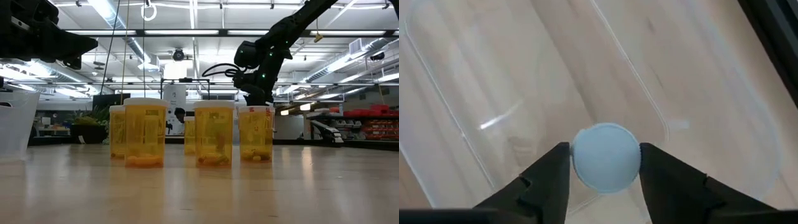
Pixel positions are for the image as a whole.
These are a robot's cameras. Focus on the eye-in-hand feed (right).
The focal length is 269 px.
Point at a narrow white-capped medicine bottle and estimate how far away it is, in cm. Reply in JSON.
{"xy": [604, 157], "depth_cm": 11.9}
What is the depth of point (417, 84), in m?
0.176
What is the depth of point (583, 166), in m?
0.118
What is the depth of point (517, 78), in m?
0.179
